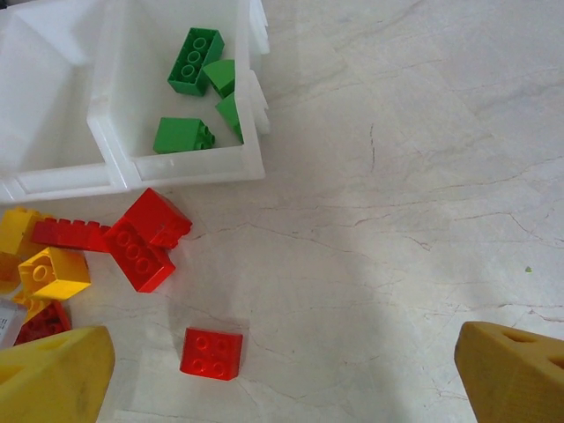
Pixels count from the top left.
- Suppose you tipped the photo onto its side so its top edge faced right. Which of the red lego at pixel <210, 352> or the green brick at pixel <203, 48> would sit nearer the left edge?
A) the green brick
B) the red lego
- B) the red lego
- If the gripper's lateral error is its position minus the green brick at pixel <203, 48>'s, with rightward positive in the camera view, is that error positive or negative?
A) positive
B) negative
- A) positive
